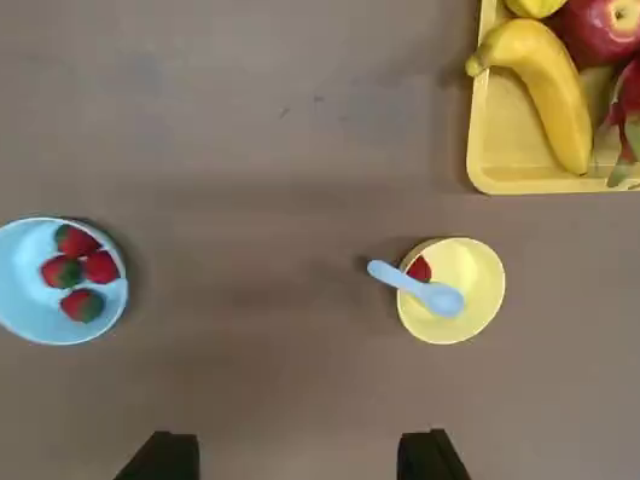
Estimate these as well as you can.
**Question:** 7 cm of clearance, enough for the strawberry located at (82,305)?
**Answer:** Yes.

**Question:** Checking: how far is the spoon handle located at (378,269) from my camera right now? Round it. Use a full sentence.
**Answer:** In this image, the depth of the spoon handle located at (378,269) is roughly 45 cm.

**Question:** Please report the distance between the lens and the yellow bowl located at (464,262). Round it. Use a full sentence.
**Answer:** Measured from the camera, the yellow bowl located at (464,262) is 52 cm away.

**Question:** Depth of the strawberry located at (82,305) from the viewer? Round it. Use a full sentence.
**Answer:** The strawberry located at (82,305) lies at roughly 42 cm from the camera.

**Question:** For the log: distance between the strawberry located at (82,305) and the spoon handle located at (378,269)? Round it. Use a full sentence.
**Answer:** From the strawberry located at (82,305) to the spoon handle located at (378,269) it is 28 cm.

